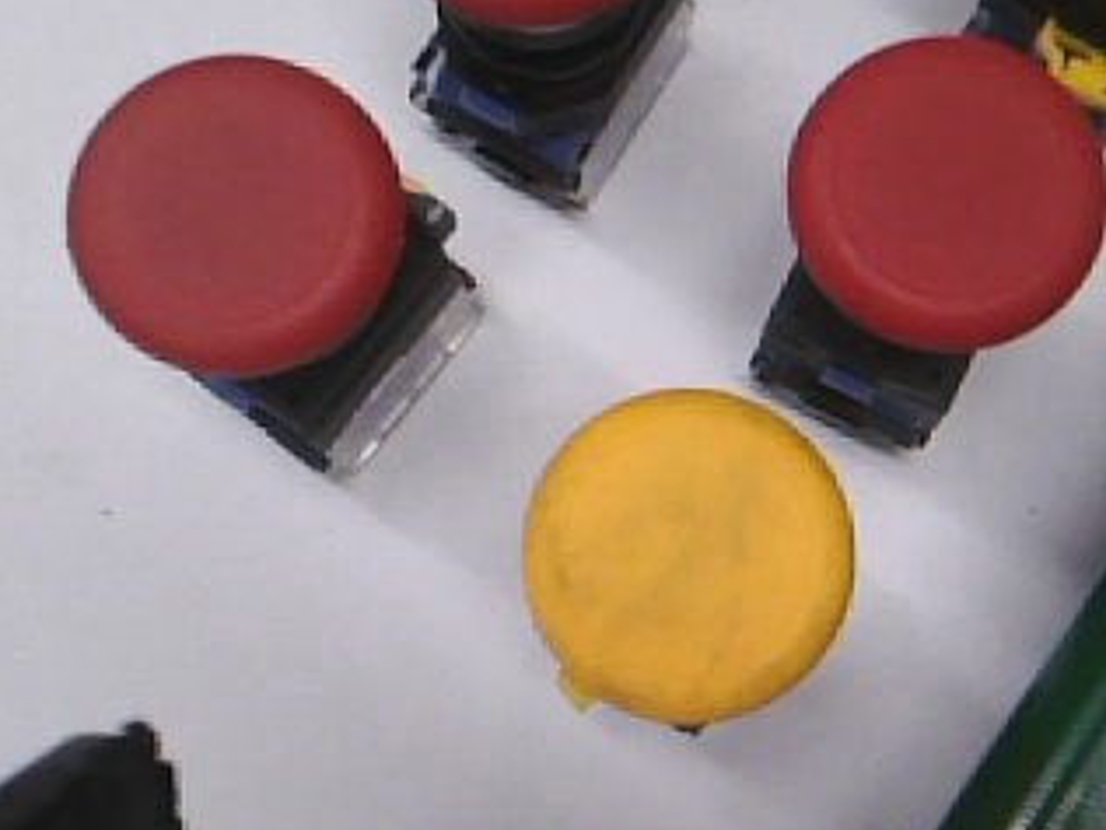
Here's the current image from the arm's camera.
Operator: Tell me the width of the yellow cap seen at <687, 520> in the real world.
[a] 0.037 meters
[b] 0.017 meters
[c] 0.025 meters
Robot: a
